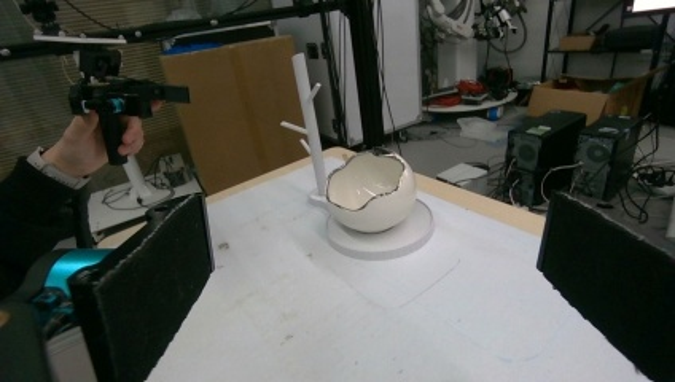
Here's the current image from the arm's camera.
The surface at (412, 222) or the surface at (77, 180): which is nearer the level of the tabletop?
The surface at (412, 222)

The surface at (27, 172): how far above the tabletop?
18.8 centimeters

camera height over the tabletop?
30.5 centimeters

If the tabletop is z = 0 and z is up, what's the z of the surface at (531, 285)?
0.0 centimeters

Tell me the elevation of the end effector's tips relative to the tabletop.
24.8 centimeters

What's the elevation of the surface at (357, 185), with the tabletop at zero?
6.2 centimeters

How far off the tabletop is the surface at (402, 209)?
5.9 centimeters

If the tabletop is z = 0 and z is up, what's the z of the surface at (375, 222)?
5.0 centimeters

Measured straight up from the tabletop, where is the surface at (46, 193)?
15.8 centimeters

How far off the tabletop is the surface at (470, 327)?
0.0 centimeters

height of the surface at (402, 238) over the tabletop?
1.6 centimeters

